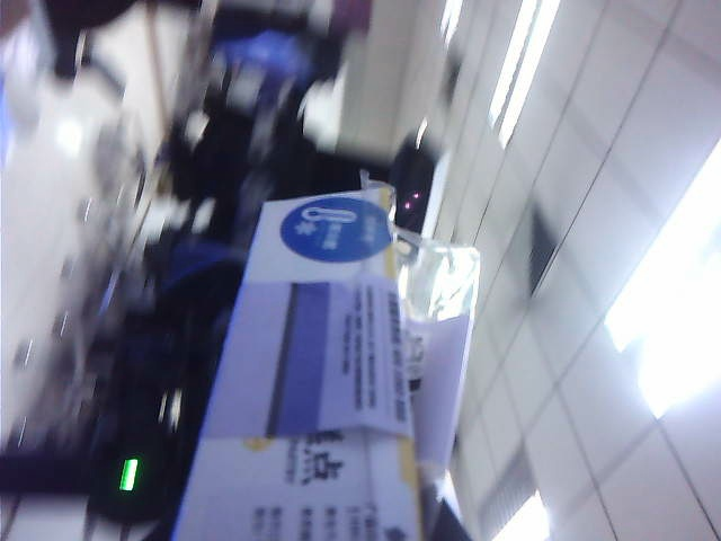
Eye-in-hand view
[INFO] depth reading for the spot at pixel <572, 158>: 2.33 meters.
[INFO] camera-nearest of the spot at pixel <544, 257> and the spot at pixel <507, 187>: The spot at pixel <544, 257>.
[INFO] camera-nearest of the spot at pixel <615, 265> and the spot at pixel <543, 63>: The spot at pixel <615, 265>.
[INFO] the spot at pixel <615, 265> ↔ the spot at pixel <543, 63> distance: 1.20 meters.
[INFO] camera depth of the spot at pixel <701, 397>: 1.59 meters.
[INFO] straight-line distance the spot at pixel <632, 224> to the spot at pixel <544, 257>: 0.57 meters.
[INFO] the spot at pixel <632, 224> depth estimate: 1.94 meters.
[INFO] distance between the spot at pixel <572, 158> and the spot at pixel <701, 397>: 1.18 meters.
